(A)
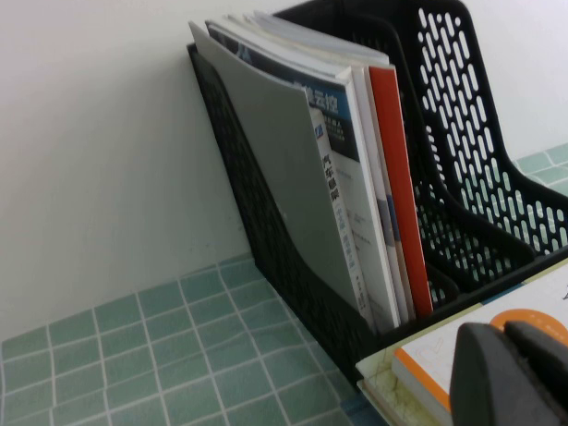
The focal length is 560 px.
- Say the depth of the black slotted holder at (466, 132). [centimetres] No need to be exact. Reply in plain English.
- From the lens, the black slotted holder at (466, 132) is about 62 cm away.
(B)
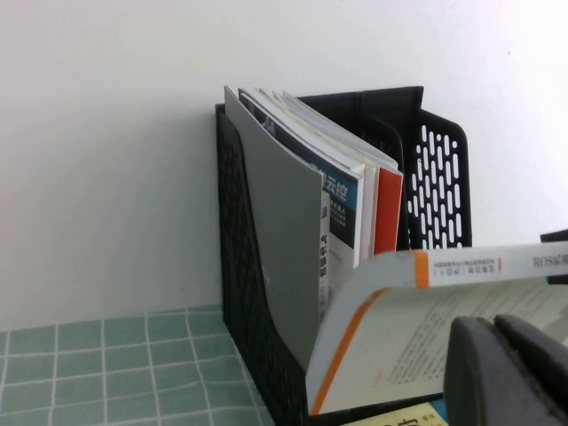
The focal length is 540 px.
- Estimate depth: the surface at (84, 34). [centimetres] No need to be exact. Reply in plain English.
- In this image, the depth of the surface at (84, 34) is roughly 51 cm.
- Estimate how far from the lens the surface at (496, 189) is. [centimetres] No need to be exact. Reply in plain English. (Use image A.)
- The z-distance from the camera to the surface at (496, 189) is 61 cm.
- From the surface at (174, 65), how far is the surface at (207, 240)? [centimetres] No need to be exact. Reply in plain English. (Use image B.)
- The distance from the surface at (174, 65) to the surface at (207, 240) is 21 cm.
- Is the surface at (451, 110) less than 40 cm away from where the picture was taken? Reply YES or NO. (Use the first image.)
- NO
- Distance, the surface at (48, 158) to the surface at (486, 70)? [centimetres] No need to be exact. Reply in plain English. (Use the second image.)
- The distance of the surface at (48, 158) from the surface at (486, 70) is about 52 cm.
